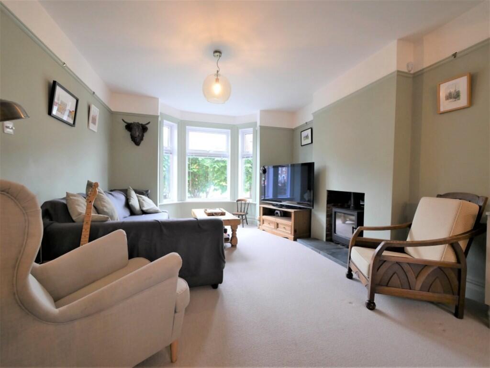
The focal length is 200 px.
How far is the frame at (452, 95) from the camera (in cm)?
183.3
